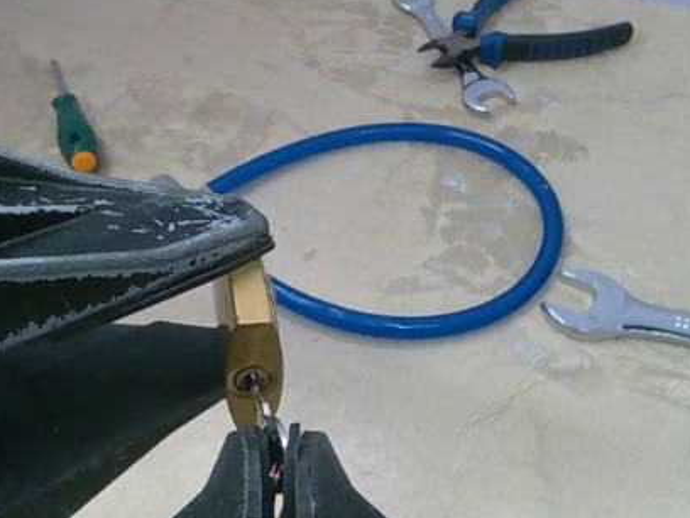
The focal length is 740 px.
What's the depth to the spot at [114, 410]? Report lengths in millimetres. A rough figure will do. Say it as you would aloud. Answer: One hundred sixty-four millimetres.
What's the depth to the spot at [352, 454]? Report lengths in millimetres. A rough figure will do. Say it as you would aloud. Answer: Three hundred seventy millimetres.
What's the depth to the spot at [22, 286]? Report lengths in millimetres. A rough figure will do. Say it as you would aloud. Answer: One hundred eighteen millimetres.
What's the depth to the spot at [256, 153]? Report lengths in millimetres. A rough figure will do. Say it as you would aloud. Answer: Five hundred twenty millimetres.
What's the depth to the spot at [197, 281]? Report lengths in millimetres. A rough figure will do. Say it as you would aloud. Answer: One hundred forty-eight millimetres.
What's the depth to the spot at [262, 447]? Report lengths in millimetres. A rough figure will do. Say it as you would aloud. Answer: One hundred nineteen millimetres.
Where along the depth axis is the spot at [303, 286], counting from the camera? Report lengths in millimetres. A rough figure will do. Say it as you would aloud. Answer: Four hundred forty-one millimetres.
